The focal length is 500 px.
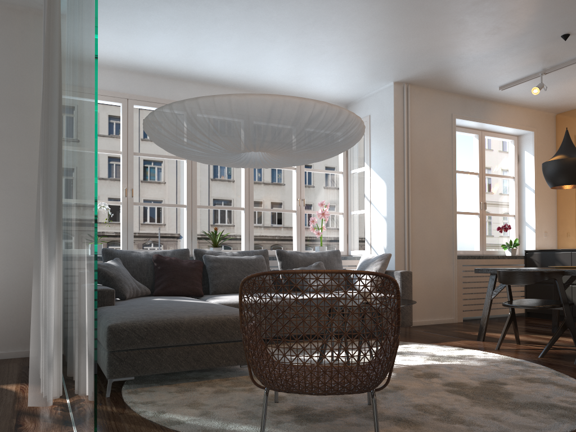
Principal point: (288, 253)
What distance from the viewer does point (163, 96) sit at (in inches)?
214

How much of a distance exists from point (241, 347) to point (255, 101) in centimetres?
148

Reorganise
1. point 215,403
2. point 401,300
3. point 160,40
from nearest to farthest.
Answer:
point 215,403 < point 401,300 < point 160,40

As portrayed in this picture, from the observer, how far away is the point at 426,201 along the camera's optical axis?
5859 millimetres

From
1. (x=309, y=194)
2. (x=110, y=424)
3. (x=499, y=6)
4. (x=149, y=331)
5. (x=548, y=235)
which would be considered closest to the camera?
(x=110, y=424)

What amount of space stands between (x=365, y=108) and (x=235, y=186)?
50.3 metres

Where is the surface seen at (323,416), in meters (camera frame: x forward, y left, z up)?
(2.38, -0.17, -0.78)

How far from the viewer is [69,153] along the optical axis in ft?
8.71

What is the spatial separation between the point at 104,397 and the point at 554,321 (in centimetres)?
444

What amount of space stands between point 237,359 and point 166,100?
135 inches

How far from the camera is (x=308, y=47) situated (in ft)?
15.5

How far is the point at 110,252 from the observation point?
4.58 m

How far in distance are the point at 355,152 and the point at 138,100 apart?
28436 mm

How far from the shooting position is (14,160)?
3937 mm

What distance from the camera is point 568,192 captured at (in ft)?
22.2

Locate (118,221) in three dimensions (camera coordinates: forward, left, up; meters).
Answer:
(57.45, 19.52, 3.64)

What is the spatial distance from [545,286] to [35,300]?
19.5ft

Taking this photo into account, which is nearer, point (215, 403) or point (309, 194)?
point (215, 403)

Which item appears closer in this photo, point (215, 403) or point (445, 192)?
point (215, 403)

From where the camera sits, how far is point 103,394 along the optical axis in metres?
2.83

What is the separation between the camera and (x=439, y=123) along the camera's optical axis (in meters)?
5.97

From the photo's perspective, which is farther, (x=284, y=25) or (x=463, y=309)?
(x=463, y=309)

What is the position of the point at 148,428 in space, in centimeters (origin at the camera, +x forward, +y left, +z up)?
(224, 63, -79)
